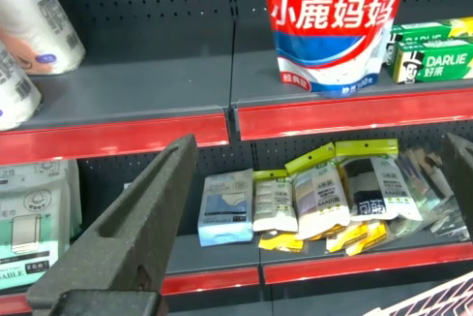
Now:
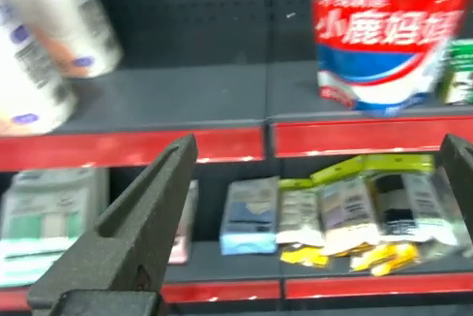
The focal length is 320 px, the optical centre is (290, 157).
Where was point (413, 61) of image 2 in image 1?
[362, 43]
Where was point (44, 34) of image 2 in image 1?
[3, 30]
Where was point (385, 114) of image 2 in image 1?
[342, 95]
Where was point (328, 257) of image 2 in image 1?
[303, 241]
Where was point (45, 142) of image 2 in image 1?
[11, 137]
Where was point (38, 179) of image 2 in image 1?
[5, 184]
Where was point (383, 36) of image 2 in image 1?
[333, 20]
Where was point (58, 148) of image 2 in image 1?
[25, 143]
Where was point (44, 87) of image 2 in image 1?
[7, 82]
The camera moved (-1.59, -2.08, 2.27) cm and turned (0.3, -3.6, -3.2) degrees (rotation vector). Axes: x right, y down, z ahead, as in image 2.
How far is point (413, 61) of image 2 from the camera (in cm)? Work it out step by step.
In image 1: (362, 43)
Lens distortion: small
Without the rotation = (362, 43) rotated by (-0.3, 3.6, 3.2) degrees = (390, 48)
Shift in x = 390 - 413 = -23 px
Pixels from centre = 390 - 290 = 100 px
Depth = (focal length * move right - pixels from centre * move ahead) / shift = (320 * (-1.59) - 100 * 2.27) / (-23) = (-508.8 - 227) / (-23) = -735.8 / (-23) = 32.0 cm
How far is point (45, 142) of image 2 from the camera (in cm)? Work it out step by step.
In image 1: (11, 137)
Lens distortion: small
Without the rotation = (11, 137) rotated by (-0.3, 3.6, 3.2) degrees = (46, 125)
Shift in y = 125 - 142 = -17 px
Pixels from centre = 125 - 157 = -32 px
Depth = (focal length * move down - pixels from centre * move ahead) / shift = (320 * (-2.08) - (-32) * 2.27) / (-17) = (-665.6 - (-72.64)) / (-17) = -592.96 / (-17) = 34.9 cm
